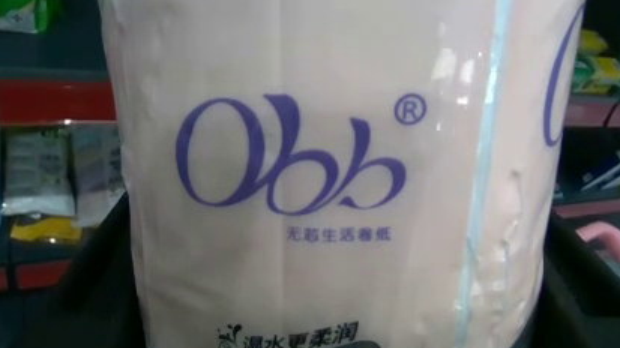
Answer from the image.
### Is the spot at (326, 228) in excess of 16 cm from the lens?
nope

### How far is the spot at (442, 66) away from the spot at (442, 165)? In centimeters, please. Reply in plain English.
As the crow flies, the spot at (442, 66) to the spot at (442, 165) is 1.3 cm.

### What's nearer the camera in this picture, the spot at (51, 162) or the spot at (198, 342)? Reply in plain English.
Of the spot at (51, 162) and the spot at (198, 342), nearest the camera position is the spot at (198, 342).

